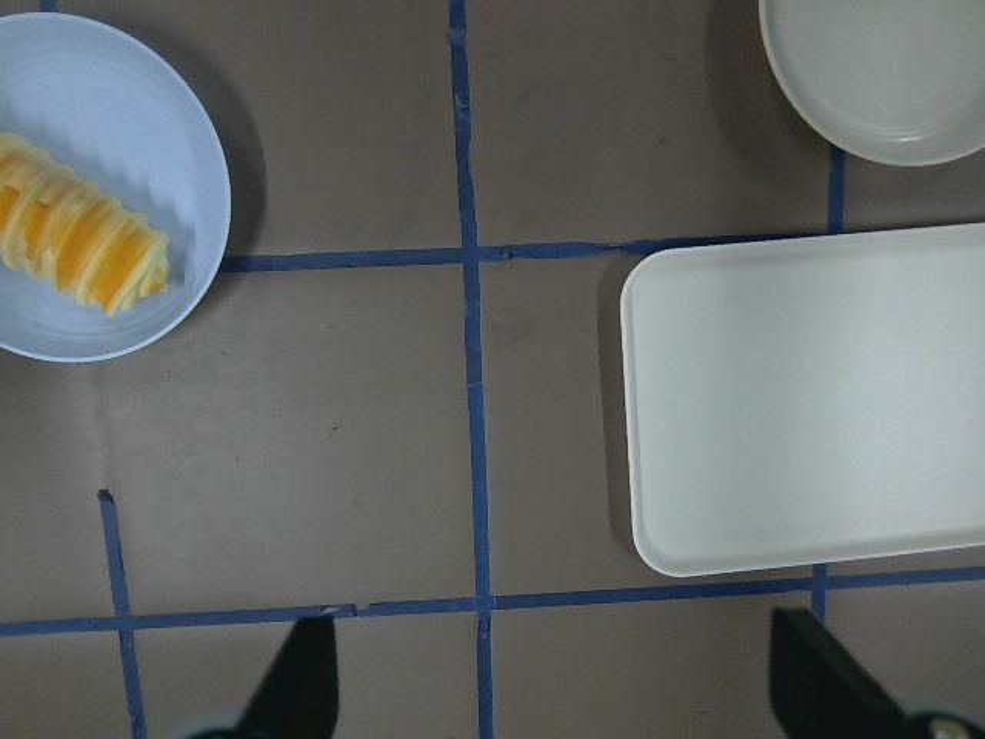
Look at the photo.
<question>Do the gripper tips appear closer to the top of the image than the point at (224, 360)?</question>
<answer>no</answer>
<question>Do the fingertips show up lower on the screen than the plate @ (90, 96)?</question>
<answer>yes</answer>
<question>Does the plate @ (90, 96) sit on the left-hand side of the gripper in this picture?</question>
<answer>yes</answer>
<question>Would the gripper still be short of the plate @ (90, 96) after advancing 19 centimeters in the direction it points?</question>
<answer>yes</answer>
